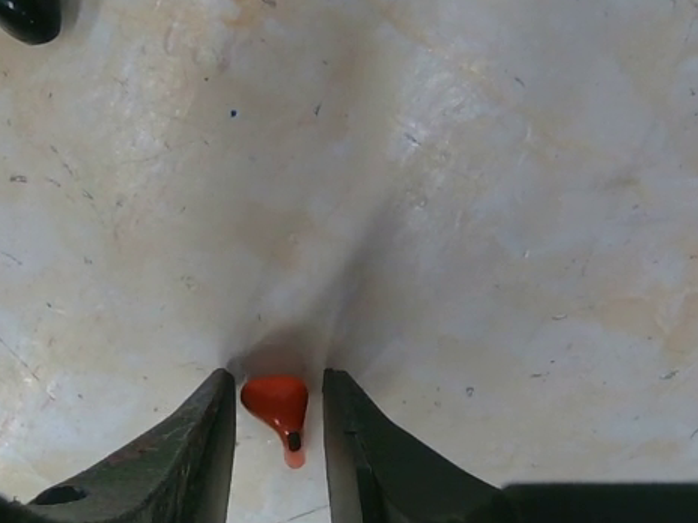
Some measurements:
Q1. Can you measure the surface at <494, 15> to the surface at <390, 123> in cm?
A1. 2.6

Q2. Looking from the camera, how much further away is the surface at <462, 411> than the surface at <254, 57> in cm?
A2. 4.3

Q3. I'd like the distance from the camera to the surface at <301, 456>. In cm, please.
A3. 15.9

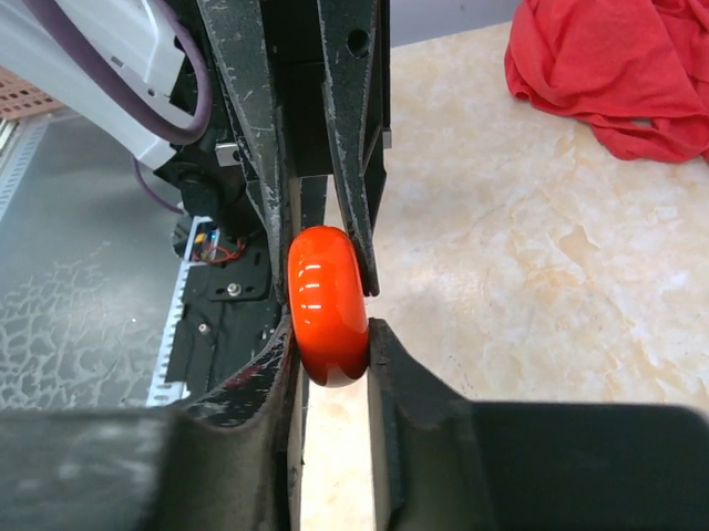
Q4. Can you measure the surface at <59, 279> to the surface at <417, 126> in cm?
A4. 47.8

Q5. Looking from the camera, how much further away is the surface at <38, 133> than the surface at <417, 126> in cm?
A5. 21.9

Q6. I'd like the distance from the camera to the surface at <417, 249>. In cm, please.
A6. 42.6

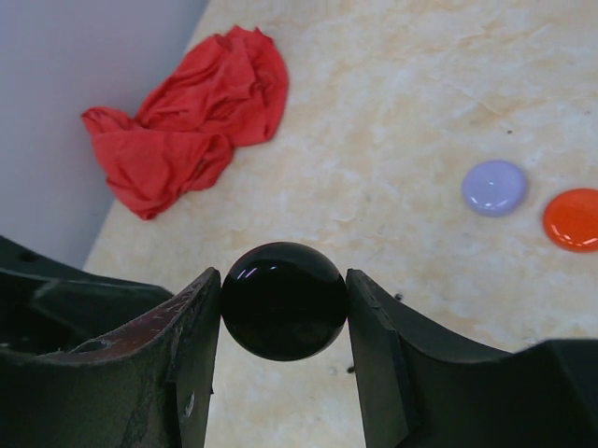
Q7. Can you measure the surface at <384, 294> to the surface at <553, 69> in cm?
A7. 33.4

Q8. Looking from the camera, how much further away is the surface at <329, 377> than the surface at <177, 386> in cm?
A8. 26.7

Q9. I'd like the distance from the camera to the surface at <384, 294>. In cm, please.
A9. 11.3

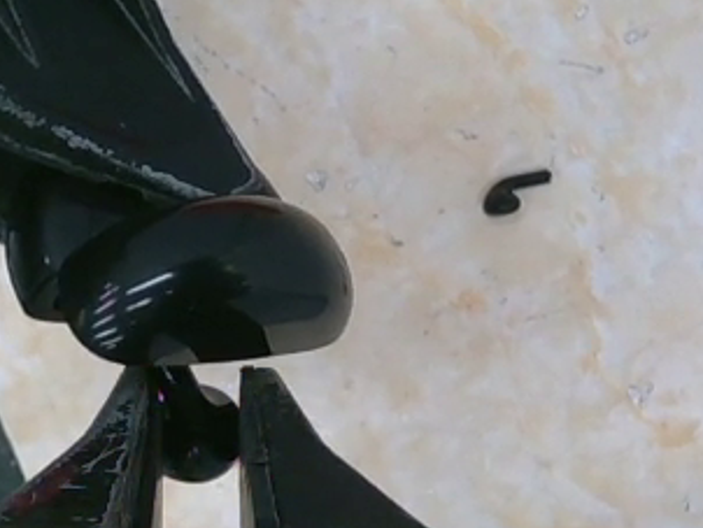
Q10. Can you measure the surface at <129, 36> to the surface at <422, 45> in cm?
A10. 25.7

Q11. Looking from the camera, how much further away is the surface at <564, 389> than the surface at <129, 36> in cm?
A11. 27.4

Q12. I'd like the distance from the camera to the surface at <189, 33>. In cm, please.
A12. 36.9

